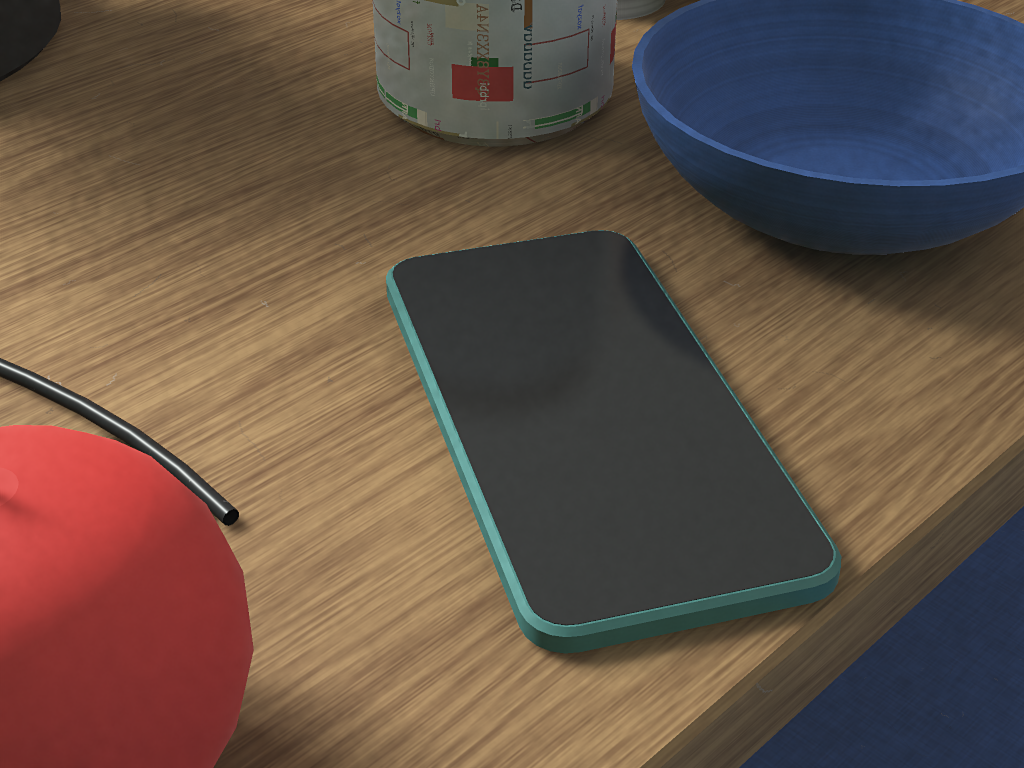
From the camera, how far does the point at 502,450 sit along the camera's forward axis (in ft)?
1.22

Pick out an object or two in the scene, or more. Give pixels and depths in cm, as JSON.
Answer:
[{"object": "bowl", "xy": [842, 117], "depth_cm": 51.4}]

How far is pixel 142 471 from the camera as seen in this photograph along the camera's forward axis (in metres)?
0.27

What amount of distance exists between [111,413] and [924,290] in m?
0.23

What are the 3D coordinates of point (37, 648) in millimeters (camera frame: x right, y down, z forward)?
(-75, 42, 241)

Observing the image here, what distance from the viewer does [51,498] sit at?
0.840 ft

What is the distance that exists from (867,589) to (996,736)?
819 mm

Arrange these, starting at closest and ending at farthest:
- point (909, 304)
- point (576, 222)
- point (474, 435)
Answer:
point (474, 435) → point (909, 304) → point (576, 222)

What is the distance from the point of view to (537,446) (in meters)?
0.37

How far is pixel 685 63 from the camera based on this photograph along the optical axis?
19.56 inches

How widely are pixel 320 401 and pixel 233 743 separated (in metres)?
0.11

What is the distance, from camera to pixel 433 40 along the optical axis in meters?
0.49

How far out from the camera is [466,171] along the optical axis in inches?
19.66

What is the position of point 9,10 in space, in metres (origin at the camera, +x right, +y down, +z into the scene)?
(-0.178, -0.132, 0.540)

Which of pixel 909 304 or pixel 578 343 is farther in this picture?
pixel 909 304

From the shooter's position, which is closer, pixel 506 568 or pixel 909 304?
pixel 506 568

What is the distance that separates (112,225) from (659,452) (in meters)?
0.20

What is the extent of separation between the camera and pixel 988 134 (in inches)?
19.26
